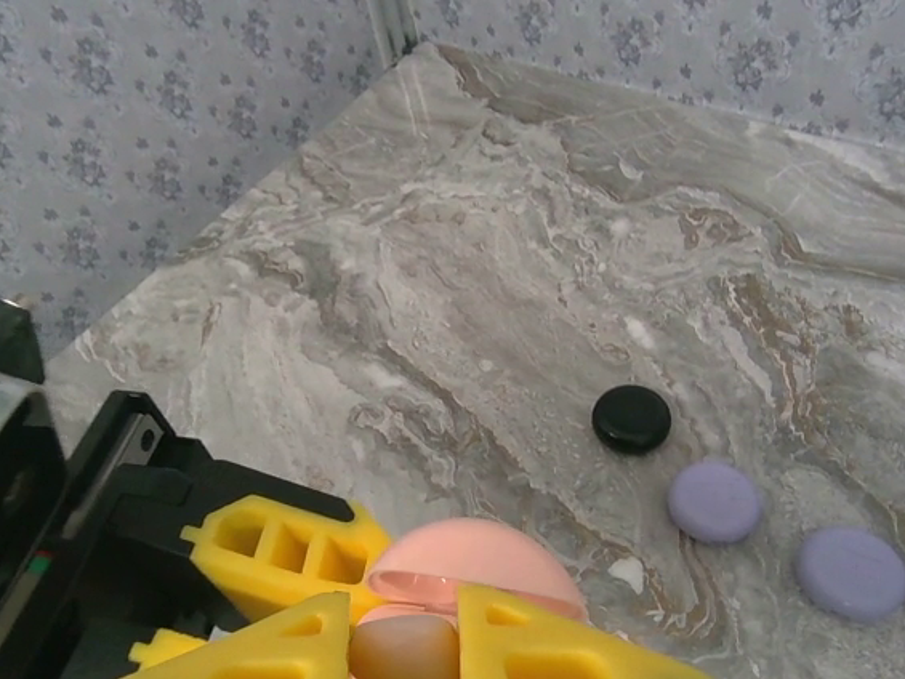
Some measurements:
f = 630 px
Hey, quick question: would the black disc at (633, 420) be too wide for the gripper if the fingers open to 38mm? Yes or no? Yes.
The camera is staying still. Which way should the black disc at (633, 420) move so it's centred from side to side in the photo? Left.
